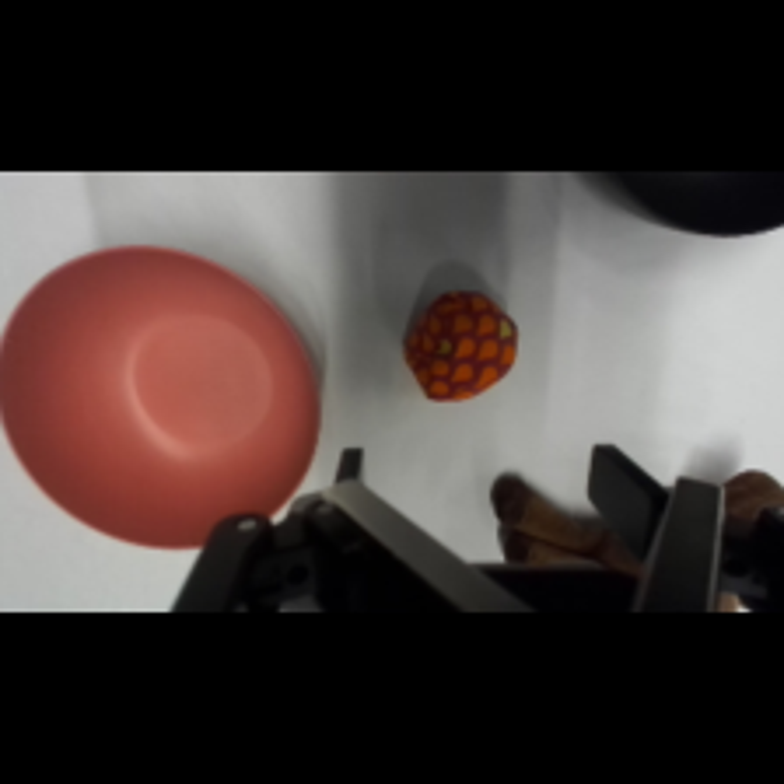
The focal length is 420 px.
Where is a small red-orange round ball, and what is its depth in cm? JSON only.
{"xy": [463, 344], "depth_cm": 24.3}
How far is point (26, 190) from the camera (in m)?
0.256
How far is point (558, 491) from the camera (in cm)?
32.3
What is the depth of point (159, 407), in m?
0.292
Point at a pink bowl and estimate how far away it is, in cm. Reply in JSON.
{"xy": [155, 393], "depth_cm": 28.9}
